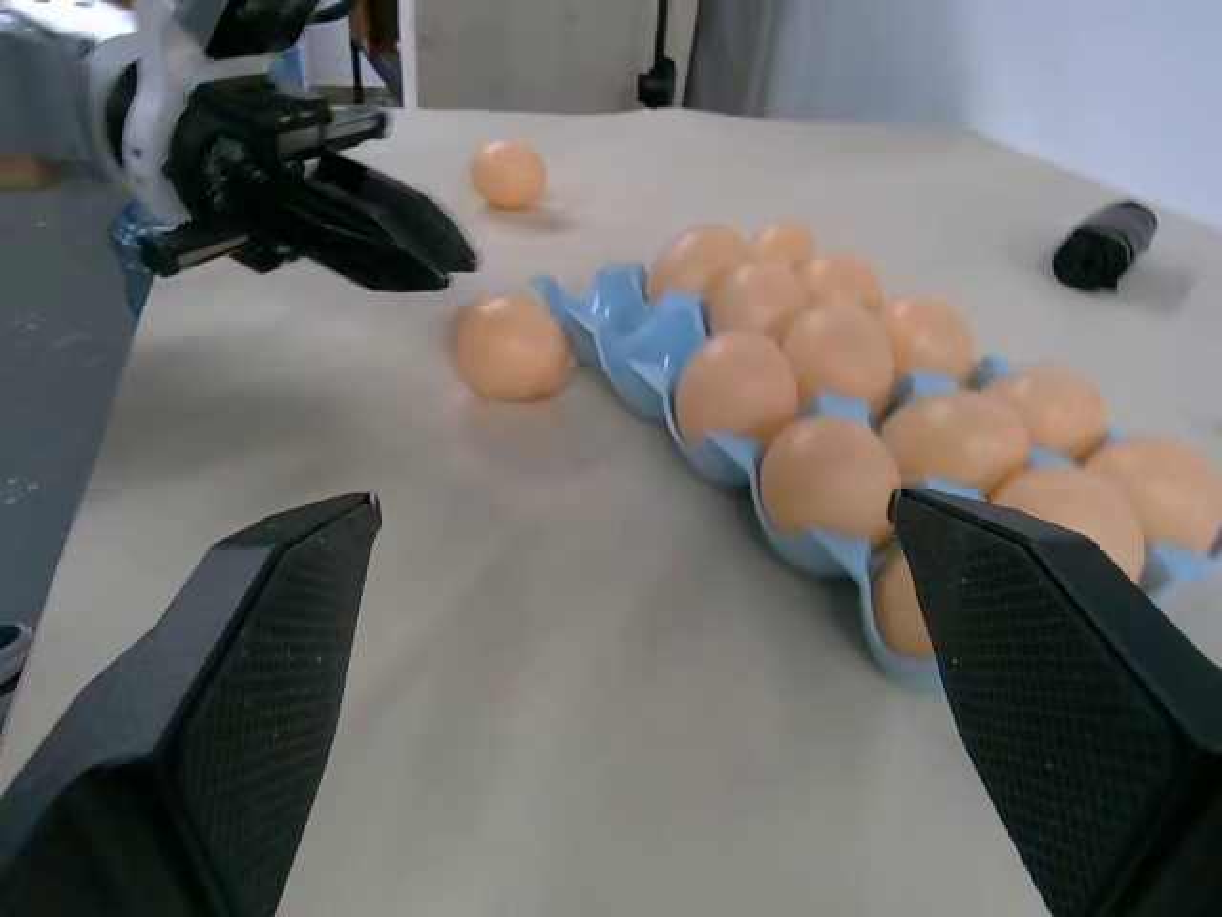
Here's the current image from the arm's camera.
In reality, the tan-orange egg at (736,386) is 39 millimetres wide.
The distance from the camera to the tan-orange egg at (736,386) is 243 millimetres.
